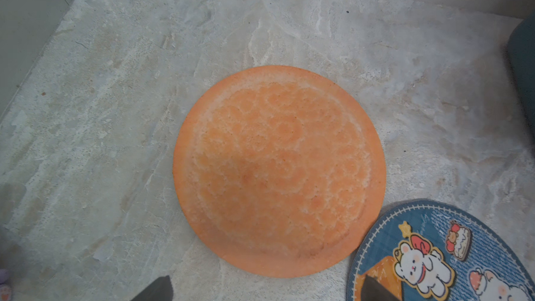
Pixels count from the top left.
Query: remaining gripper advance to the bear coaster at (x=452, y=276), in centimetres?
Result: roughly 5.6 cm
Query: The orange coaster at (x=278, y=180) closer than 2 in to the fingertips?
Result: no
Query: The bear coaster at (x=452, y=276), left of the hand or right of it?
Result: right
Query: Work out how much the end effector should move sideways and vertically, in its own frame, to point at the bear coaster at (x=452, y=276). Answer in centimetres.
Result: 16.6 cm to the right and 7.6 cm down
